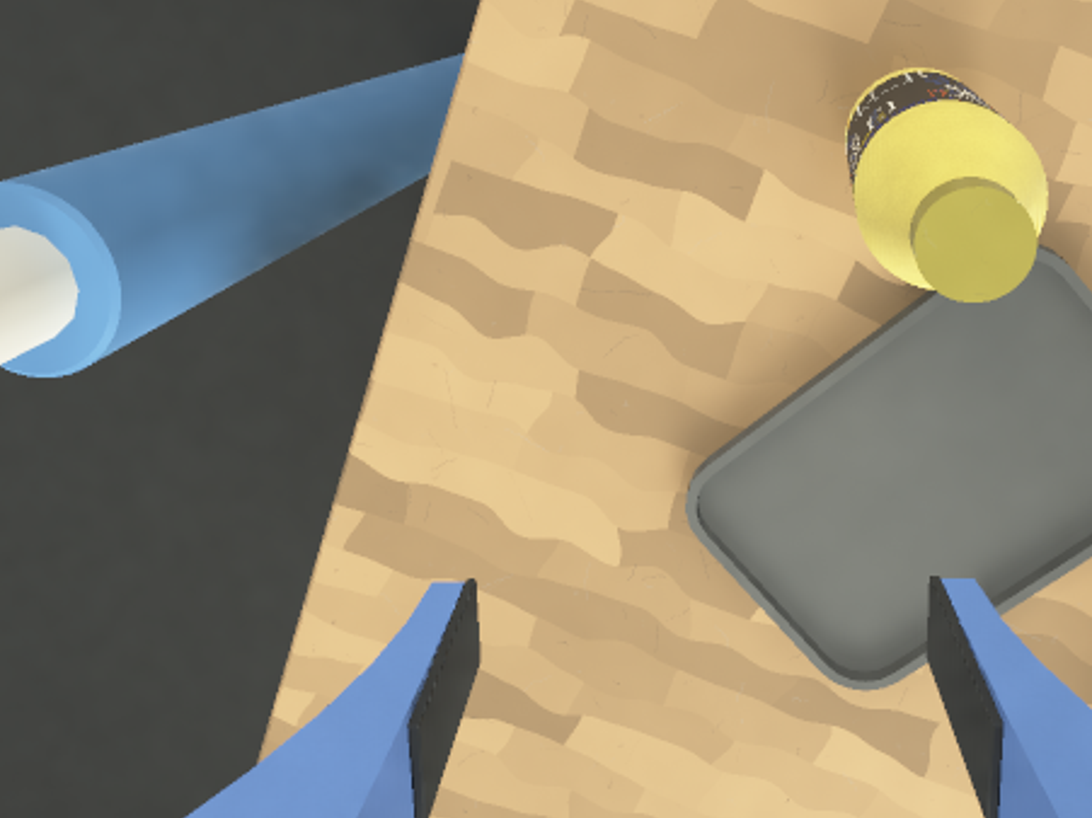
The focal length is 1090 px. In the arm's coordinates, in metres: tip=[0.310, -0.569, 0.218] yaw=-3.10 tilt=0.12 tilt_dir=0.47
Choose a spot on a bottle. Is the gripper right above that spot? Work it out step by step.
Bottle: at (943, 180)
Going straight down, the gripper lands at: (775, 191)
Offset right in the image ≈ 0.049 m
Offset up in the image ≈ 0.035 m
Image right, in the arm's axes = (cos(yaw), sin(yaw)) = (cos(-3.10), sin(-3.10)) = (-0.999, -0.042)
Image up, in the arm's axes = (-sin(yaw), cos(yaw)) = (0.042, -0.999)
Move = offset right * image right + offset up * image up = 0.049 * (-0.999, -0.042) + 0.035 * (0.042, -0.999) = (-0.047, -0.037) m
Goal = tip + move = (0.310, -0.569) + (-0.047, -0.037) = (0.263, -0.606) m
Length of the move = sqrt((-0.047)^2 + (-0.037)^2) = 0.060 m
Lined up (within 0.02 m)? 0.060 >= 0.02, so no
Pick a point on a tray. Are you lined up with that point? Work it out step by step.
Tray: at (945, 470)
Going straight down, the gripper lands at: (775, 191)
Offset right in the image ≈ 0.074 m
Offset up in the image ≈ -0.120 m
Image right, in the arm's axes = (cos(yaw), sin(yaw)) = (cos(-3.10), sin(-3.10)) = (-0.999, -0.042)
Image up, in the arm's axes = (-sin(yaw), cos(yaw)) = (0.042, -0.999)
Move = offset right * image right + offset up * image up = 0.074 * (-0.999, -0.042) + (-0.120) * (0.042, -0.999) = (-0.079, 0.117) m
Goal = tip + move = (0.310, -0.569) + (-0.079, 0.117) = (0.231, -0.452) m
Length of the move = sqrt((-0.079)^2 + 0.117^2) = 0.141 m
Lined up (within 0.02 m)? 0.141 >= 0.02, so no
